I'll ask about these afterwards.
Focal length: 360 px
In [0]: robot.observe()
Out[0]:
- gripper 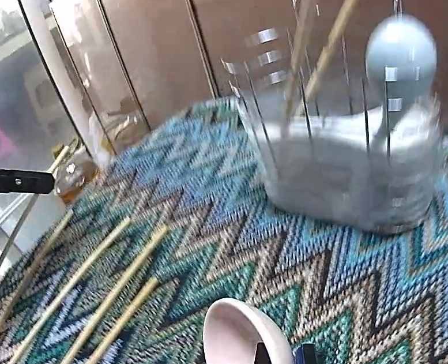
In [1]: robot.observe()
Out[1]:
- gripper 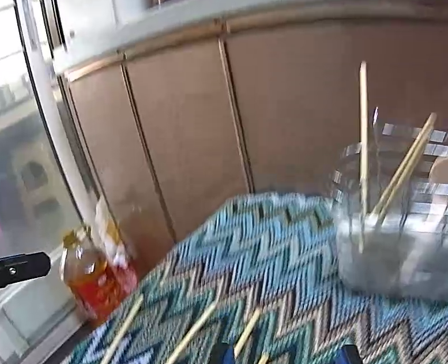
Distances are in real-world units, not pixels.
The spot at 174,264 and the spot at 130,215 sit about 0.517 m from each other.
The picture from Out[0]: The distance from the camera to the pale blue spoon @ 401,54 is 0.160 m.
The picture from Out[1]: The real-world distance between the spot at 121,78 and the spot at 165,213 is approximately 0.320 m.
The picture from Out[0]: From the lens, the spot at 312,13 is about 0.345 m away.
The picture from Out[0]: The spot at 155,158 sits 0.420 m from the camera.
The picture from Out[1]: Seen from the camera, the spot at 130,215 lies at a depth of 0.921 m.
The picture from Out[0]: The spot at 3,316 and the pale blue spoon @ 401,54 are 0.397 m apart.
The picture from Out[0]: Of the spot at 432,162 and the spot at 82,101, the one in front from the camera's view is the spot at 432,162.
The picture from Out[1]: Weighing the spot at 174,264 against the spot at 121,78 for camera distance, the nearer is the spot at 174,264.
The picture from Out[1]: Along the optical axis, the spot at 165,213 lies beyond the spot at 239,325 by 0.483 m.
